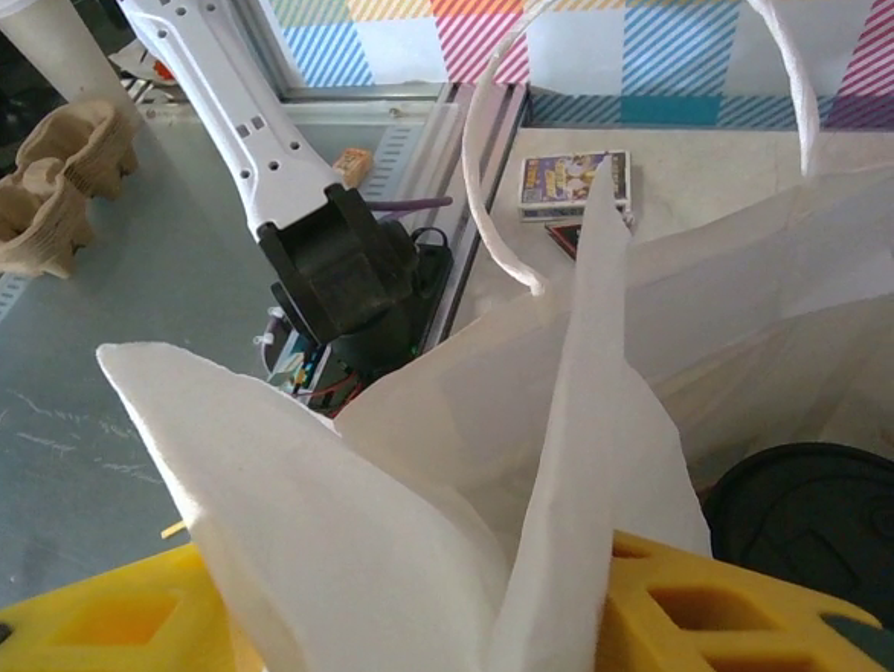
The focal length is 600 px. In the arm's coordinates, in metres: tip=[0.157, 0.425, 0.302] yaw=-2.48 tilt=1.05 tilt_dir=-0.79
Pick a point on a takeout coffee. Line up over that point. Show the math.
Takeout coffee: pixel (803, 523)
Spot straight below the gripper: (408, 559)
Error right in the picture: about 0.116 m
Error up in the picture: about 0.039 m
Picture right, in the arm's axes = (cos(yaw), sin(yaw)) = (cos(-2.48), sin(-2.48)) = (-0.789, -0.614)
Picture up, in the arm's axes = (-sin(yaw), cos(yaw)) = (0.614, -0.789)
Move = error right * picture right + error up * picture up = 0.116 * (-0.789, -0.614) + 0.039 * (0.614, -0.789) = (-0.068, -0.102) m
New position = tip + move = (0.157, 0.425) + (-0.068, -0.102) = (0.089, 0.323) m
Distance to move = sqrt((-0.068)^2 + (-0.102)^2) = 0.123 m
Lined up before moving (within 0.02 m)? 0.123 >= 0.02, so no
